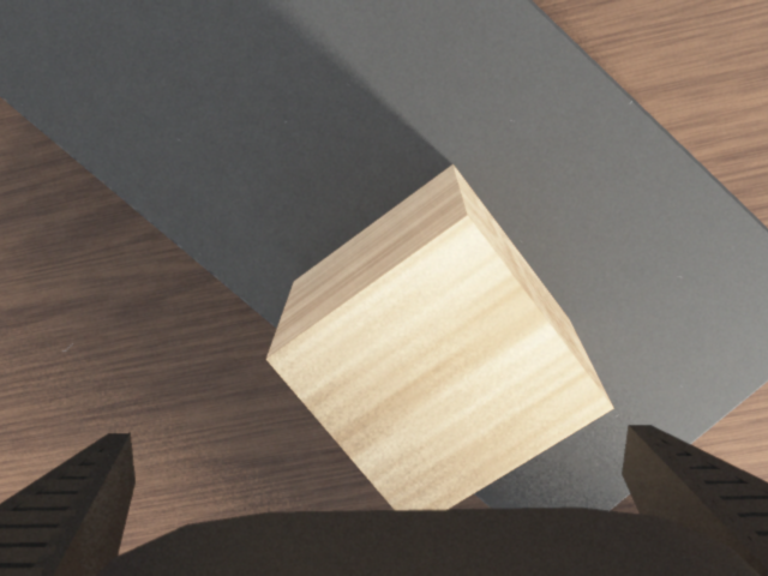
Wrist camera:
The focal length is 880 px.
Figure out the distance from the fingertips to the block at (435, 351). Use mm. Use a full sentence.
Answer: The distance separating the block at (435, 351) from the fingertips is 35 mm.
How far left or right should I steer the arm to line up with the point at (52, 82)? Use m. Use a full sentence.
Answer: Seen from the wrist camera, the point at (52, 82) is offset from the fingertips by 0.074 m left.
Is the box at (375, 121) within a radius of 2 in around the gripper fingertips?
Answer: No.
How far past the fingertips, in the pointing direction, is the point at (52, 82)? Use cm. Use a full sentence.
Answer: Along the gripper's pointing direction, the point at (52, 82) lies ahead of the fingertips by 9.2 cm.
